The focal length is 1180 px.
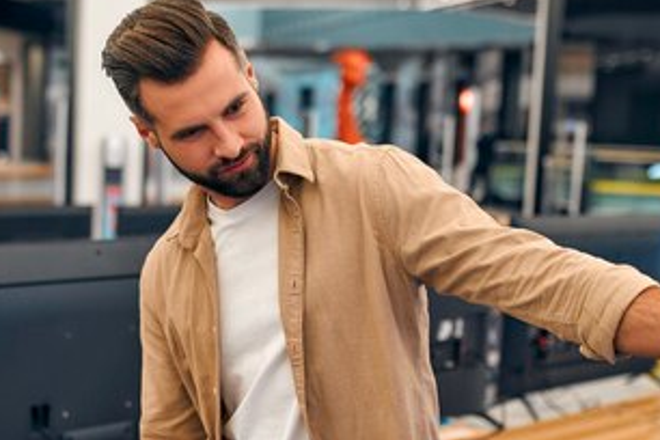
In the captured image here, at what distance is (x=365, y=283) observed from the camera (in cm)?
147

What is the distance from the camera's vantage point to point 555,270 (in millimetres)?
1282

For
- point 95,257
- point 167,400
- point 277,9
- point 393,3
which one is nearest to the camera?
point 167,400

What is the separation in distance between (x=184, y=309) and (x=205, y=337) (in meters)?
0.05

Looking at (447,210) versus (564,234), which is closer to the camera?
(447,210)

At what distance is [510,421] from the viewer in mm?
3899

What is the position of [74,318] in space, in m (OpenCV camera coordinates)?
(-0.43, 0.17, 1.98)

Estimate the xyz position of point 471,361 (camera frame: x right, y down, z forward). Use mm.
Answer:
(337, 338, 2836)

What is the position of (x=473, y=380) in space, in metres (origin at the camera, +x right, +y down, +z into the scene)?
(0.34, 0.39, 2.85)

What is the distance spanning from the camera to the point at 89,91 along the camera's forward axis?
696cm

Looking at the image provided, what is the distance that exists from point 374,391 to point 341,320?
0.10 metres

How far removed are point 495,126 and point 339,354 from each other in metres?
18.2

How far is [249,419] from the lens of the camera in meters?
1.50

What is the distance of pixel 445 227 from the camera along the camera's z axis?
142 centimetres

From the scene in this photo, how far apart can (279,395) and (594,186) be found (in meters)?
13.4

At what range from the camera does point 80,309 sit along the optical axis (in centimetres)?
199

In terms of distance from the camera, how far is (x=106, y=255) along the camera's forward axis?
6.82ft

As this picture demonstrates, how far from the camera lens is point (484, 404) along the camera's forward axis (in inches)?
114

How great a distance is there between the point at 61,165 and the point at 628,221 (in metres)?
4.65

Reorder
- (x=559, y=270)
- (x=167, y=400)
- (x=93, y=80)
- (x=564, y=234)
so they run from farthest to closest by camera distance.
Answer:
(x=93, y=80) → (x=564, y=234) → (x=167, y=400) → (x=559, y=270)

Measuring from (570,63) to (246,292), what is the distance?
54.3 ft

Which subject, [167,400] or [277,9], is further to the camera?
[277,9]
